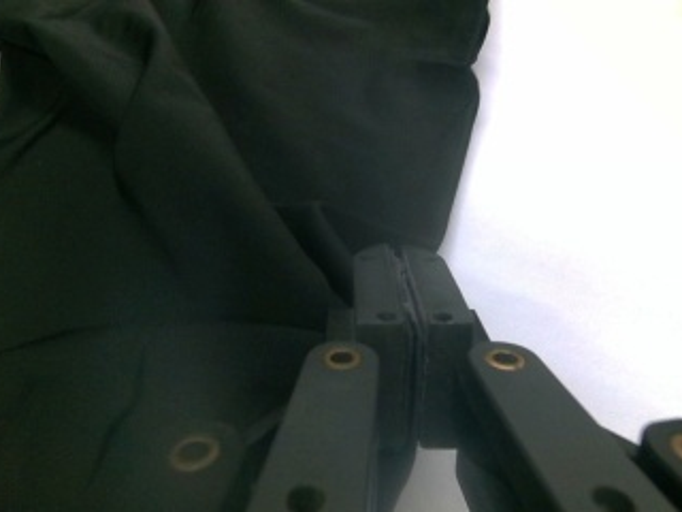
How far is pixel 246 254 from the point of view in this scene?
5.46 inches

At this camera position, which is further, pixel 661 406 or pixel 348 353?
pixel 661 406

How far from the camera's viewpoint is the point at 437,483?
0.342ft

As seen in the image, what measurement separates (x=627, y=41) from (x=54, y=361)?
11.50 inches

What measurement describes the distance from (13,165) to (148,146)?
51 mm

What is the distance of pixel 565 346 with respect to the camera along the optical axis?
0.475 ft

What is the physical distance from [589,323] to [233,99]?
6.13 inches

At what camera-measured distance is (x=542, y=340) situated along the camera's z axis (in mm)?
146

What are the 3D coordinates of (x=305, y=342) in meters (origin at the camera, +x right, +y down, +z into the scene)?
(-0.009, 0.023, 0.125)

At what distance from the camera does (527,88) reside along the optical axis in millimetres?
215

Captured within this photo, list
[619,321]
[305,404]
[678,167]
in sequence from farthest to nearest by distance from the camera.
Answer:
[678,167], [619,321], [305,404]

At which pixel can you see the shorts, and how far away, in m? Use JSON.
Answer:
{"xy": [116, 214], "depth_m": 0.158}

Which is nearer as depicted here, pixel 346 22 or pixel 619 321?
pixel 619 321

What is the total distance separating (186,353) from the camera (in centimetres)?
11.9

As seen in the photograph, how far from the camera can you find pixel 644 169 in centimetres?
19.0

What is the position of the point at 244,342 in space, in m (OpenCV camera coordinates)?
(-0.026, 0.023, 0.124)

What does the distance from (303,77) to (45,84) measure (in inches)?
4.06

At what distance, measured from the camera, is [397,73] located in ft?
0.666
